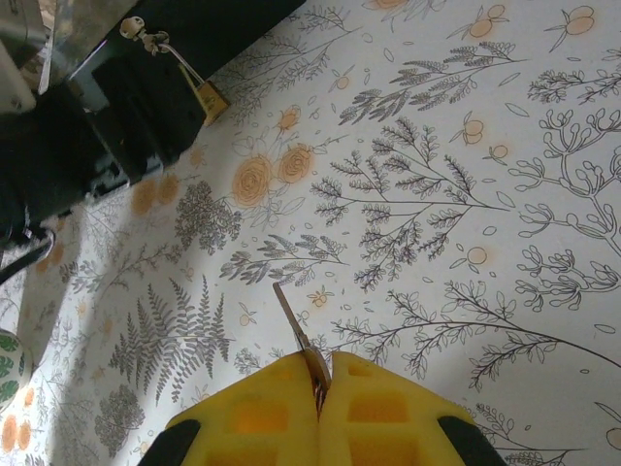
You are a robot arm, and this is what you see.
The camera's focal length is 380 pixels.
**Question:** How far off is the surface at (477, 55) from whoever took this picture, in cm? No need to be exact.
**Answer:** About 21 cm

**Question:** Tell me the distance from the viewpoint to the surface at (401, 317). Answer in cm. No need to be exact.
**Answer:** About 21 cm

**Question:** how far away is the surface at (400, 301) from the camera in this shot
Answer in cm. No need to be exact.
**Answer:** About 21 cm

**Question:** How far apart are the surface at (400, 301) and the surface at (251, 293) in real space, point to point, in cm? No need to be exact.
**Answer:** About 11 cm

